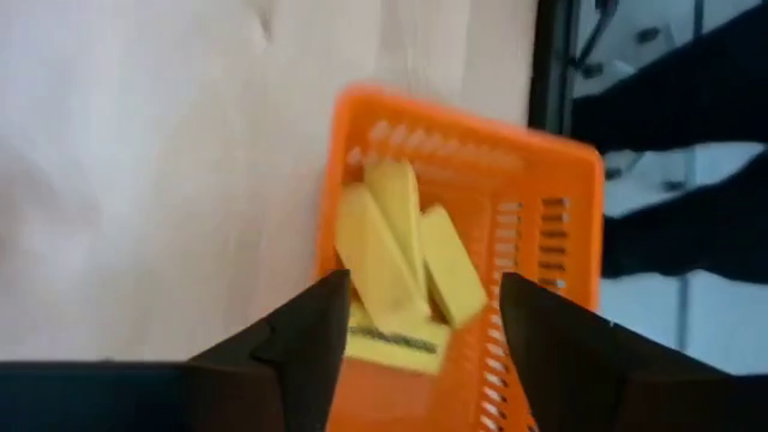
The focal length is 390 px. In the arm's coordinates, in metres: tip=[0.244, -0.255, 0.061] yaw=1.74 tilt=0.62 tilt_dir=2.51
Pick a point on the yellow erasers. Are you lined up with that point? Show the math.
Yellow erasers: pixel (397, 251)
Where the gripper would land if lowered vertically: (361, 277)
Gap right in the image: about 0.013 m
Gap up in the image: about 0.010 m
Image right, in the arm's axes = (cos(yaw), sin(yaw)) = (cos(1.74), sin(1.74)) = (-0.168, 0.986)
Image up, in the arm's axes = (-sin(yaw), cos(yaw)) = (-0.986, -0.168)
Move = gap right * image right + gap up * image up = 0.013 * (-0.168, 0.986) + 0.010 * (-0.986, -0.168) = (-0.012, 0.011) m
New position = tip + move = (0.244, -0.255) + (-0.012, 0.011) = (0.232, -0.244) m
Distance to move = sqrt((-0.012)^2 + 0.011^2) = 0.016 m
Lined up (within 0.02 m)? 0.016 < 0.02, so yes
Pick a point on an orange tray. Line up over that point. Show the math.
Orange tray: pixel (564, 240)
Where the gripper would land if lowered vertically: (361, 277)
Gap right in the image: about 0.088 m
Gap up in the image: about 0.013 m
Image right, in the arm's axes = (cos(yaw), sin(yaw)) = (cos(1.74), sin(1.74)) = (-0.168, 0.986)
Image up, in the arm's axes = (-sin(yaw), cos(yaw)) = (-0.986, -0.168)
Move = gap right * image right + gap up * image up = 0.088 * (-0.168, 0.986) + 0.013 * (-0.986, -0.168) = (-0.028, 0.085) m
New position = tip + move = (0.244, -0.255) + (-0.028, 0.085) = (0.216, -0.170) m
Distance to move = sqrt((-0.028)^2 + 0.085^2) = 0.089 m
Already lined up (within 0.02 m)? 0.089 >= 0.02, so no
